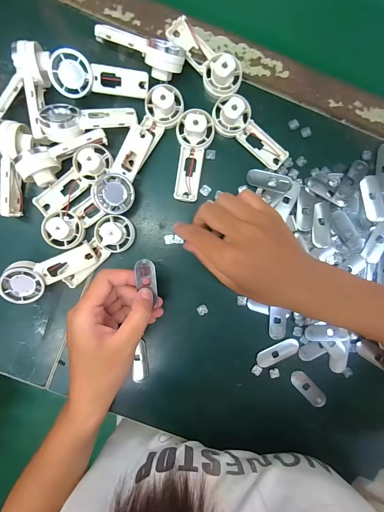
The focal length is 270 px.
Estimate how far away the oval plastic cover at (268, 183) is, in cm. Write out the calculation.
Edge pixels: (245, 176), (292, 186)
Real size ≈ 5.2 cm
Apparent size = √((292 - 245)² + (186 - 176)²) = 48 px
Depth = focal length · real size / apparent size = 270 · 5.2 / 48 = 29.2 cm
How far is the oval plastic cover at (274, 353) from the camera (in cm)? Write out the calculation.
Edge pixels: (256, 363), (298, 343)
Real size ≈ 5.3 cm
Apparent size = √((298 - 256)² + (363 - 343)²) = 47 px
Depth = focal length · real size / apparent size = 270 · 5.3 / 47 = 30.4 cm
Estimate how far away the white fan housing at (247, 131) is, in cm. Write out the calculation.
Edge pixels: (217, 101), (281, 165)
Real size ≈ 9.6 cm
Apparent size = √((281 - 217)² + (165 - 101)²) = 91 px
Depth = focal length · real size / apparent size = 270 · 9.6 / 91 = 28.5 cm
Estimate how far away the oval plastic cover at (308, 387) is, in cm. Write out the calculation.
Edge pixels: (292, 372), (324, 406)
Real size ≈ 5.3 cm
Apparent size = √((324 - 292)² + (406 - 372)²) = 47 px
Depth = focal length · real size / apparent size = 270 · 5.3 / 47 = 30.4 cm
